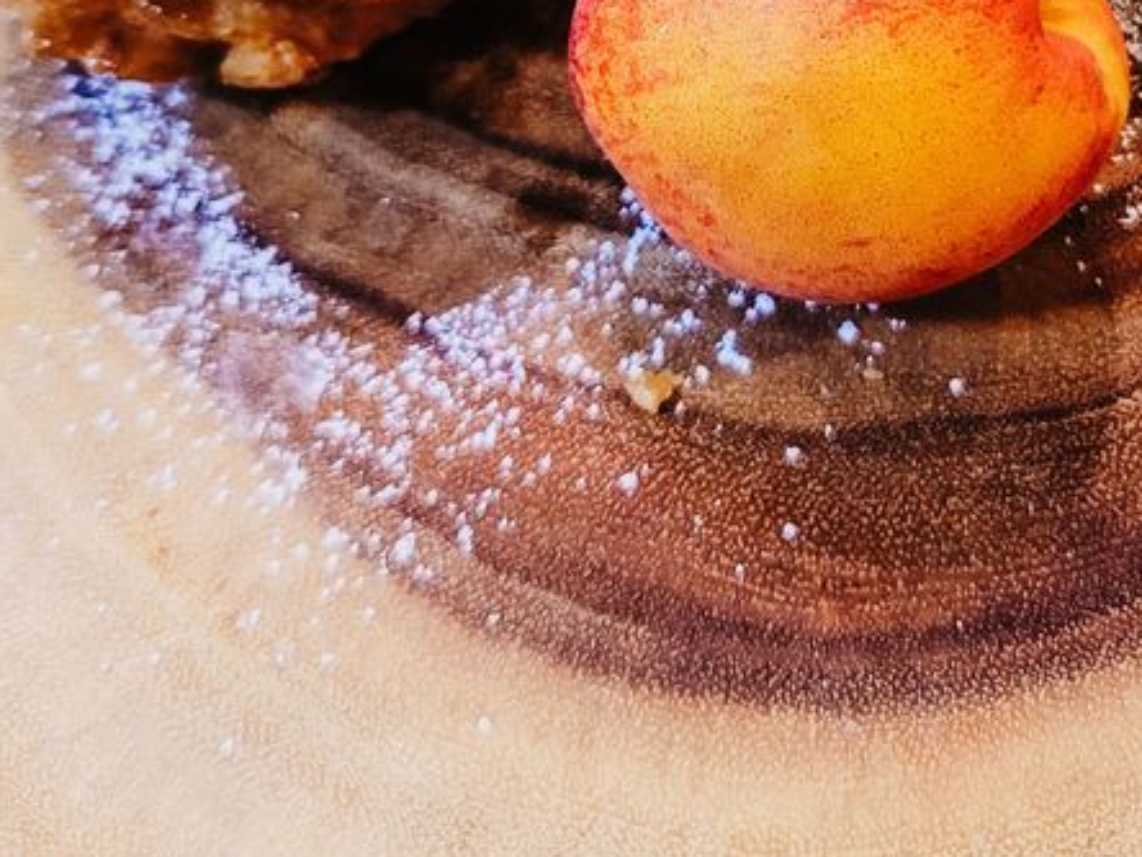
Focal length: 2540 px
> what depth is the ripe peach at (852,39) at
0.249 metres.
